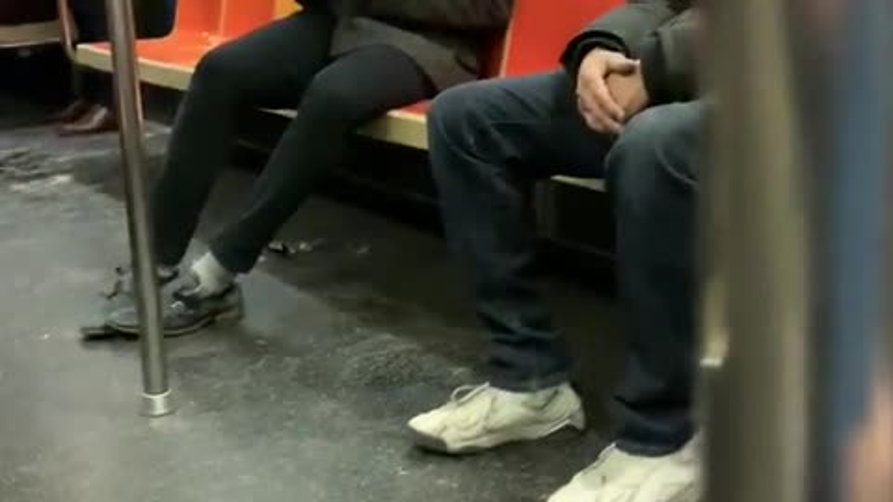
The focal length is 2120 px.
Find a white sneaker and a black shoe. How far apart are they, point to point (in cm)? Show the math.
White sneaker: at (495, 419), depth ≈ 309.3 cm
Black shoe: at (185, 311), depth ≈ 376.3 cm
Gap across the image ≈ 55.4 cm
Depth gap = 376.3 - 309.3 = 67.0 cm
Total distance = √(gap across the image² + depth gap²) = √(55.4² + 67.0²) = 86.9 cm
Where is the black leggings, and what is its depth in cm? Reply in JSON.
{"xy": [304, 140], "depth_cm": 361.9}
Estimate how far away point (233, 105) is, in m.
3.768
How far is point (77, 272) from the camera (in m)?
4.253
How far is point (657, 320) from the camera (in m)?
2.802
